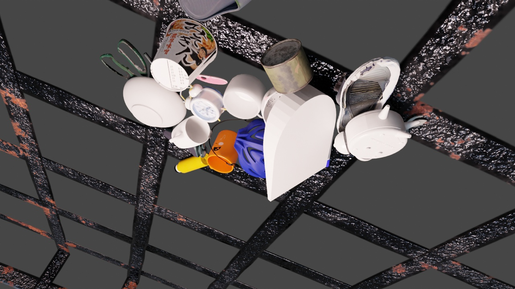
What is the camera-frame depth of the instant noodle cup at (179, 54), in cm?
80.3
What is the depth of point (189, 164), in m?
1.16
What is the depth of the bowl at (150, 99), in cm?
99.2
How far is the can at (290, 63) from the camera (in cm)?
76.0
